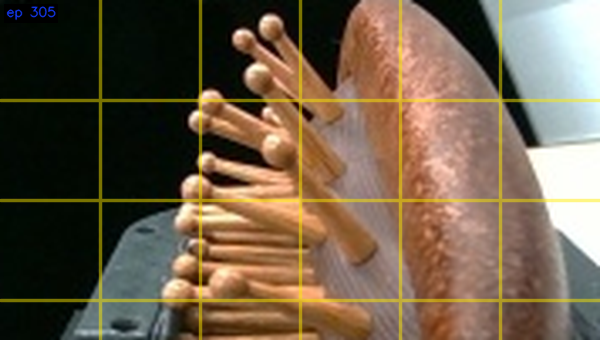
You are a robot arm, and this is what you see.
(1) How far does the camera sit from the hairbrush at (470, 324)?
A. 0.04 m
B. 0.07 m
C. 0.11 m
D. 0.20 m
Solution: B
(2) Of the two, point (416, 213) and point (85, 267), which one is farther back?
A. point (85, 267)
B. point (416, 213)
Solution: A
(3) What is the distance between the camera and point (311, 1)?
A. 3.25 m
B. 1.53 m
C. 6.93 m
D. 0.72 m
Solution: B
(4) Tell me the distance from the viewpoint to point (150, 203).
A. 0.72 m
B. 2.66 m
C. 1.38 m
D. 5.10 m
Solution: C
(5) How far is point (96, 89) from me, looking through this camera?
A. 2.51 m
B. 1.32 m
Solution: B
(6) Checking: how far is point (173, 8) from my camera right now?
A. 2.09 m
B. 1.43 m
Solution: B
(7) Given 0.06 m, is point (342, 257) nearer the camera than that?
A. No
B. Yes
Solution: A
